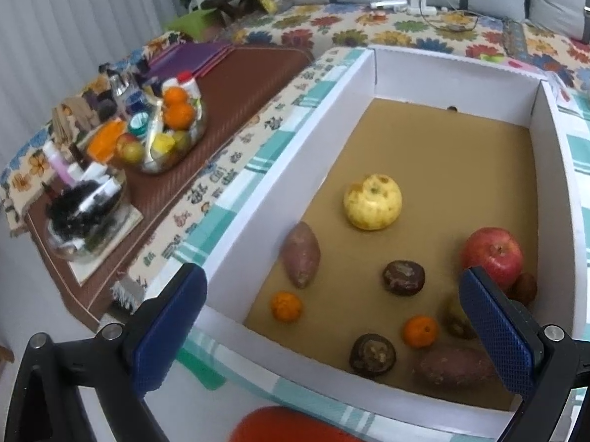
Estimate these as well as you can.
Measured in real life, the narrower of the sweet potato at <300, 254> and the orange at <421, 331> is the orange.
The sweet potato at <300, 254> is the target; the vertical direction the orange at <421, 331> needs to travel in the image is up.
To get to the spot where the box at <484, 89> is, the orange at <421, 331> should go, by the camera's axes, 17.0 centimetres right, 28.7 centimetres up and 19.8 centimetres forward.
toward the sweet potato at <300, 254>, the camera-relative depth direction for the box at <484, 89>: closer
If the robot picked up the box at <484, 89>, it would carry it to the sweet potato at <300, 254> by moving it to the left in the frame.
